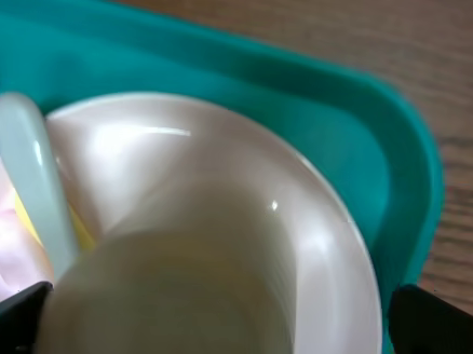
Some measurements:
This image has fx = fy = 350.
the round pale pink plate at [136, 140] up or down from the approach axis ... up
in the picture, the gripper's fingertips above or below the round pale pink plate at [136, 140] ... below
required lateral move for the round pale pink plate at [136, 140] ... left
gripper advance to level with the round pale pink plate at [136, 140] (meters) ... 0.068
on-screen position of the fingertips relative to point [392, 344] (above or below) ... above
